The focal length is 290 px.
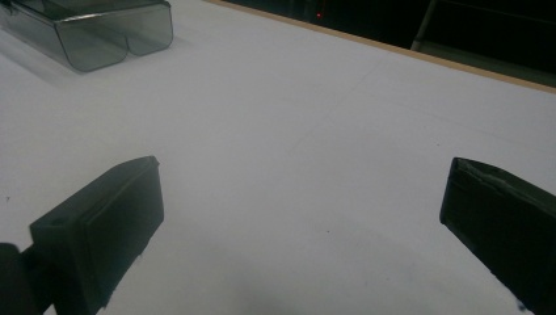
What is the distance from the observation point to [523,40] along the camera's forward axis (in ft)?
4.218

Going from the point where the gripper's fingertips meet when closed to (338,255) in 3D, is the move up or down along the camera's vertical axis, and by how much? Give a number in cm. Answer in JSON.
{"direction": "down", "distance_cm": 4.4}

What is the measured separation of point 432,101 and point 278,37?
0.744ft

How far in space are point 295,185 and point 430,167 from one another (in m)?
0.107

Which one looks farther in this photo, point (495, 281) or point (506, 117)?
point (506, 117)

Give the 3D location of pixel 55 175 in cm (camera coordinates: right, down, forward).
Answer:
(-13.4, 1.1, 17.1)

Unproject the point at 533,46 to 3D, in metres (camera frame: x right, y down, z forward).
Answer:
(1.157, -0.501, 1.283)

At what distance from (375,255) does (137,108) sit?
0.689 ft

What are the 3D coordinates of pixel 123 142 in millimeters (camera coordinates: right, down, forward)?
(-108, -10, 200)

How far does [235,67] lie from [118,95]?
12.2 cm

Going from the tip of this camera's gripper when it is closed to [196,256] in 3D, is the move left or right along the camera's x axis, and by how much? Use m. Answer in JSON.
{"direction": "left", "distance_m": 0.049}

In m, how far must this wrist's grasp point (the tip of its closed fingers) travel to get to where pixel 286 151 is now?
0.097

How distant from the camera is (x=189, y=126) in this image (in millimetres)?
222

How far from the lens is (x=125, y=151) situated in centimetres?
19.3

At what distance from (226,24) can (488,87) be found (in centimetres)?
36.6

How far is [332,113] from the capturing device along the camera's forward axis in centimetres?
25.7

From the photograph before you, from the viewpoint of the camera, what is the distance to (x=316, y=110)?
0.849ft

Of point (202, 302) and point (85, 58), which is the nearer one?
point (202, 302)

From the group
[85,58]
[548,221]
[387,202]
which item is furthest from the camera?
[85,58]

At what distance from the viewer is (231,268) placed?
5.38 inches

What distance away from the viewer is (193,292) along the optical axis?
0.126 metres

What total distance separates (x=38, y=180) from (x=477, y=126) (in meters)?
0.347

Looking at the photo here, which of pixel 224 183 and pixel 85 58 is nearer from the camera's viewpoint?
pixel 224 183

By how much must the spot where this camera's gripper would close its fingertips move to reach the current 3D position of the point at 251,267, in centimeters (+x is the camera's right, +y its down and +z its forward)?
(-2.2, 4.7, 2.6)

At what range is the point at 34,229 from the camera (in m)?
0.050

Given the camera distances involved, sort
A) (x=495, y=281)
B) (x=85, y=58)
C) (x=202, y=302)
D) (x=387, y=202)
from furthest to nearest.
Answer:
(x=85, y=58) → (x=387, y=202) → (x=495, y=281) → (x=202, y=302)

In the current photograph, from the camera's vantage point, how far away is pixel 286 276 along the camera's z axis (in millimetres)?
136
